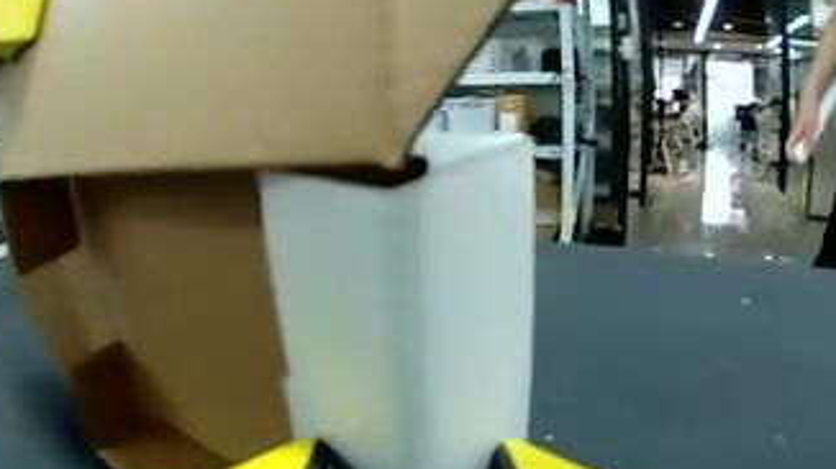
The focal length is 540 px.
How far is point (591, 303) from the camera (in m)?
0.396
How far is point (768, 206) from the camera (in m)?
3.938
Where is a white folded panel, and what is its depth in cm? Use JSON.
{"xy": [411, 321], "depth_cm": 8.3}
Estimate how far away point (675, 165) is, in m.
5.229
